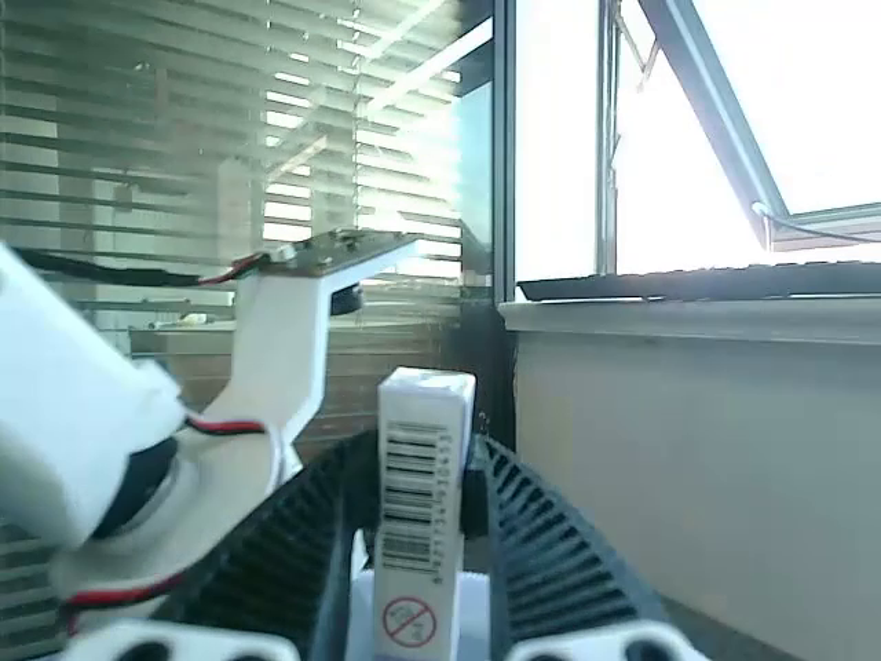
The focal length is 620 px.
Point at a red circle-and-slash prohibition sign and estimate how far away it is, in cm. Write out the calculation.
Pixel: (406, 623)
Endpoints: (383, 622), (435, 622)
Apparent size = 435 - 383 = 52 px
Real size ≈ 1.1 cm
Depth = focal length * real size / apparent size = 620 * 1.1 / 52 = 13.1 cm
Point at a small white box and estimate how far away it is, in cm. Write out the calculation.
Pixel: (420, 510)
Endpoints: (380, 513), (460, 518)
Apparent size = sqrt((460 - 380)^2 + (518 - 513)^2) = 80 px
Real size ≈ 1.6 cm
Depth = focal length * real size / apparent size = 620 * 1.6 / 80 = 12.4 cm
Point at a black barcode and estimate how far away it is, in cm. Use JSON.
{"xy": [404, 485], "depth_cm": 11.8}
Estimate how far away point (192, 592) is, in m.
0.082
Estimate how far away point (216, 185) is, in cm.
63.5
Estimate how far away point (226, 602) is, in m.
0.082
